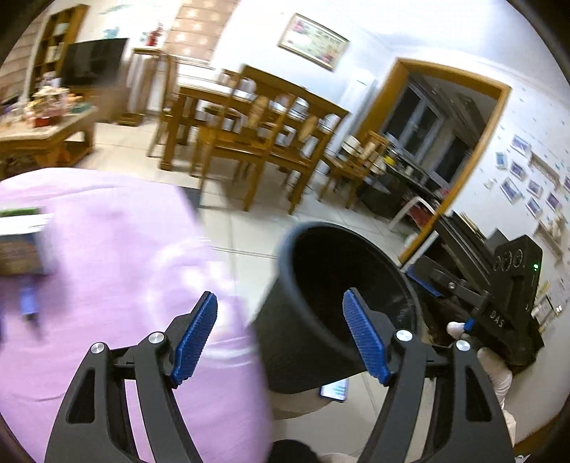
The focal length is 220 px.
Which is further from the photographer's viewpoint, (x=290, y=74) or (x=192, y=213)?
(x=290, y=74)

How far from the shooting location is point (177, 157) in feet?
6.379

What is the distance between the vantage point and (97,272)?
0.543ft

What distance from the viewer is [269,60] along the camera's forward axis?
243.9cm

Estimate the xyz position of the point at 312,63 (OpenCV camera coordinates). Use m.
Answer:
(0.492, -2.698, 2.544)

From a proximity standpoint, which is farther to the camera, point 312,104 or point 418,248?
point 418,248

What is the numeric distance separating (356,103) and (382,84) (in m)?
0.741

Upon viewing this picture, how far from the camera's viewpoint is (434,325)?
1428 millimetres

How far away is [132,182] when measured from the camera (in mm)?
286

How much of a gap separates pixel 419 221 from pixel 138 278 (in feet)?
10.073

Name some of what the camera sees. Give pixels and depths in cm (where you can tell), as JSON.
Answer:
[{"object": "doorway", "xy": [438, 135], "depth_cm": 358.9}, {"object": "purple cloth", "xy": [107, 285], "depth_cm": 16.3}, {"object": "black round trash bin", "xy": [321, 321]}]

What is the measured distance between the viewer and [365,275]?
0.446 metres

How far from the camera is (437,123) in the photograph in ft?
11.167

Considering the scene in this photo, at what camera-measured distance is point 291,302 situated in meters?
0.247

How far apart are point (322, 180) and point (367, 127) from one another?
129.8 cm

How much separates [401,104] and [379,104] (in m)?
0.812

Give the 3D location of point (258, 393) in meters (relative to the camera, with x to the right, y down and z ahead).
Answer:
(-0.018, 0.129, 0.151)

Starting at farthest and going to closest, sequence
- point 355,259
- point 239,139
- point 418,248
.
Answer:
point 418,248 → point 239,139 → point 355,259
